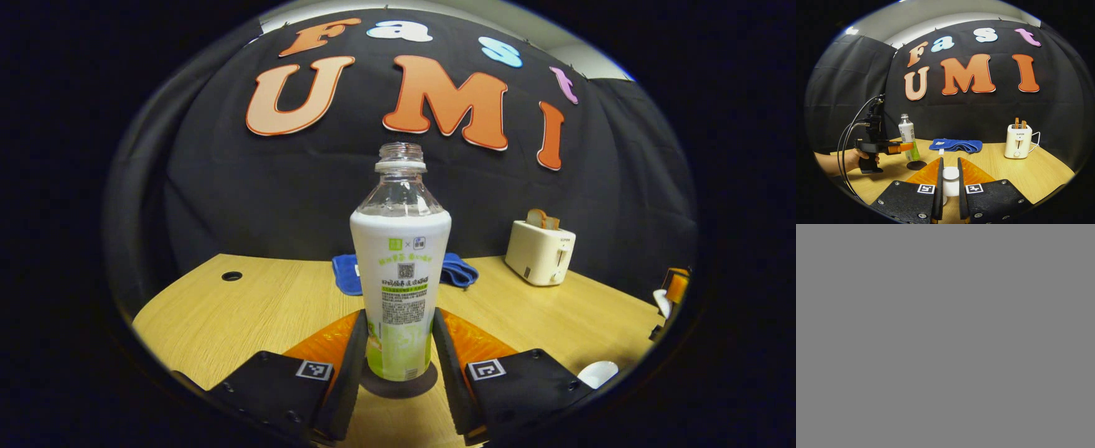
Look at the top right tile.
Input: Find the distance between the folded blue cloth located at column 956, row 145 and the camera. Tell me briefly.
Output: Maybe 53.8 cm.
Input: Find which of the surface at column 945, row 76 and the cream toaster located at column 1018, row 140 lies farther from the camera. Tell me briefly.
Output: The surface at column 945, row 76, I'd say.
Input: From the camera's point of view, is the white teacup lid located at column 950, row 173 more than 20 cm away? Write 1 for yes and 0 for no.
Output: 0
